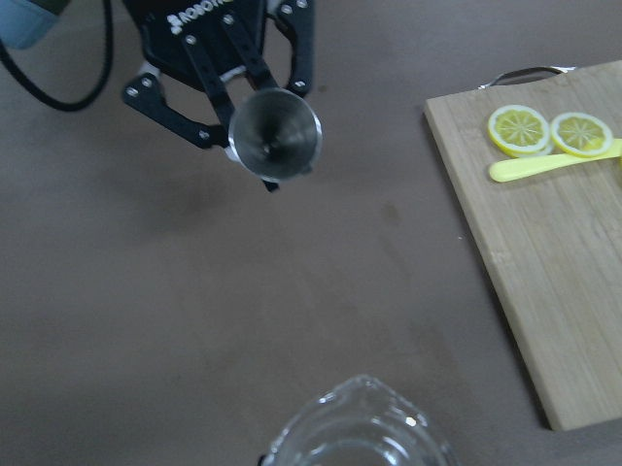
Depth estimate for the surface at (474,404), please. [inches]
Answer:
Roughly 14 in
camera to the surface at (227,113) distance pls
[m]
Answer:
Roughly 0.28 m
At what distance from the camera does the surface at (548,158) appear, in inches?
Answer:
Roughly 17 in
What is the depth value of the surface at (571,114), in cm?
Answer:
Roughly 45 cm
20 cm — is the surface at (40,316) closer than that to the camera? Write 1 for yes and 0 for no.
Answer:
0
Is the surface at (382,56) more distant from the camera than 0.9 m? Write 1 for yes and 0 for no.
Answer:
0
